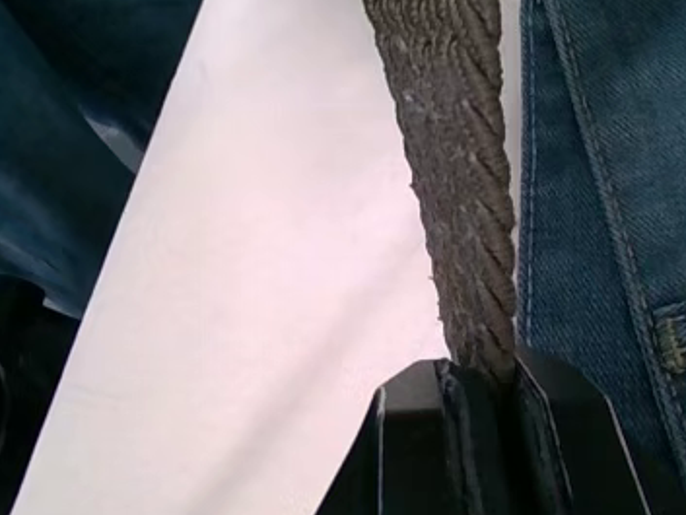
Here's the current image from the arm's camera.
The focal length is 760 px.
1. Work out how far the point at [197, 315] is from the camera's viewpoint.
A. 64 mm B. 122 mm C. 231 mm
C
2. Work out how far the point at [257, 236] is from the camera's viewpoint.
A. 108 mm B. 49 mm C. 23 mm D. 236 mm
D
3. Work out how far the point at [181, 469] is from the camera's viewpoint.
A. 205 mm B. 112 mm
A
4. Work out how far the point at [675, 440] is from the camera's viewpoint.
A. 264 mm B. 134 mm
B
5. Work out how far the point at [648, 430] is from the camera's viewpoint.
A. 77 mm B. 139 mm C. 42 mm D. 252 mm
B
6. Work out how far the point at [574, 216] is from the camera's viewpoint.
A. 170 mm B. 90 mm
A
